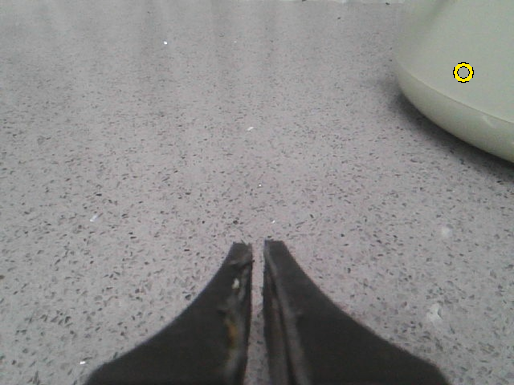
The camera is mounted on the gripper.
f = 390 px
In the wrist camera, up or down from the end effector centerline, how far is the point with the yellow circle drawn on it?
up 1.9 in
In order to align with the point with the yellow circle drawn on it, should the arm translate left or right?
right
